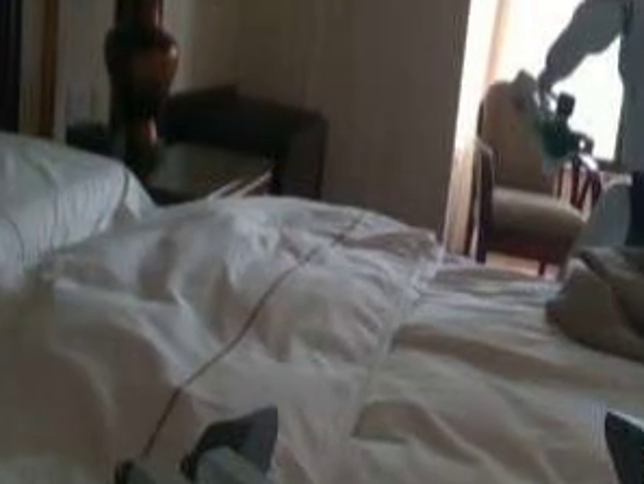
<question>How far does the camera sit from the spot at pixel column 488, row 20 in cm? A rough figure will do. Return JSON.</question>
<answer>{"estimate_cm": 394}</answer>
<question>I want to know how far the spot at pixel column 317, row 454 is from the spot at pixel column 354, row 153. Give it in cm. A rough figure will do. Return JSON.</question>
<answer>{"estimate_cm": 275}</answer>
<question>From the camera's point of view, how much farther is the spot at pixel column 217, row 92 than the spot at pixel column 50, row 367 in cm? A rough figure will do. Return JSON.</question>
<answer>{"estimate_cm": 252}</answer>
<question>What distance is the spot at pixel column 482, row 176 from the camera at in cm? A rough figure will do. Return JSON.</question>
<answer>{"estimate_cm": 334}</answer>
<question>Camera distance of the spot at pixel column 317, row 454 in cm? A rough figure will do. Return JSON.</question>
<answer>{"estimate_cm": 79}</answer>
